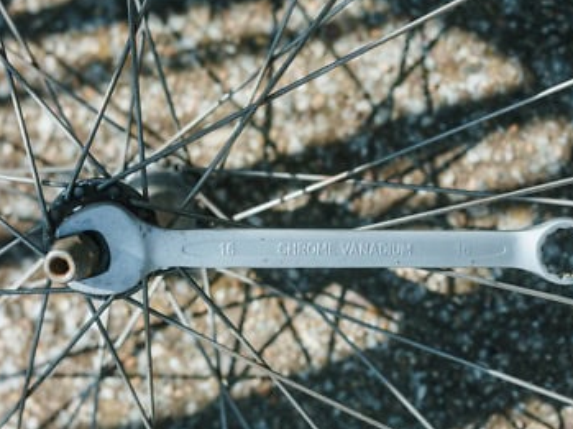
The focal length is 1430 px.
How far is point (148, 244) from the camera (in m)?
0.509
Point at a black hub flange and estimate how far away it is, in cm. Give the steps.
Position in the image: (96, 196)
Edge pixels: (50, 209), (140, 194)
Apparent size = √((140 - 50)² + (209 - 194)²) = 91 px
Actual size ≈ 3.4 cm
Depth = focal length · actual size / apparent size = 1430 · 3.4 / 91 = 53.4 cm
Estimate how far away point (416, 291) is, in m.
0.688
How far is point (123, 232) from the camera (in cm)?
50.9
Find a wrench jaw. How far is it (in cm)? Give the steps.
Position in the image: (114, 245)
Edge pixels: (94, 204), (127, 291)
Apparent size = √((127 - 94)² + (291 - 204)²) = 93 px
Actual size ≈ 3.3 cm
Depth = focal length · actual size / apparent size = 1430 · 3.3 / 93 = 50.7 cm
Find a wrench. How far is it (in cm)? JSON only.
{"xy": [301, 252], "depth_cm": 50.2}
